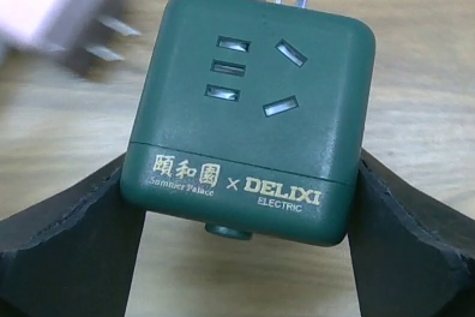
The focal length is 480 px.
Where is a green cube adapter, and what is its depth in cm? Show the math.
Position in the image: (247, 133)
Edges: (146, 76), (364, 124)
Apparent size = √((364 - 146)² + (124 - 76)²) = 223 px
Physical size ≈ 5.5 cm
Distance = focal length × physical size / apparent size = 480 × 5.5 / 223 = 11.8 cm
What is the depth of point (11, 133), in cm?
20.2
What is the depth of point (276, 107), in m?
0.11
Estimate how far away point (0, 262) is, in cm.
6.8
